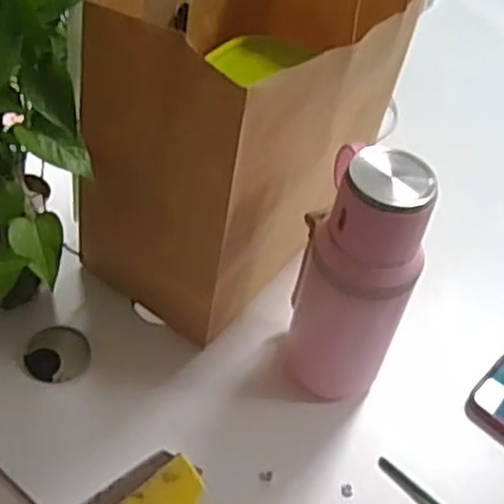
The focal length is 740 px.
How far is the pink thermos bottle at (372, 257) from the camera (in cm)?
56.7
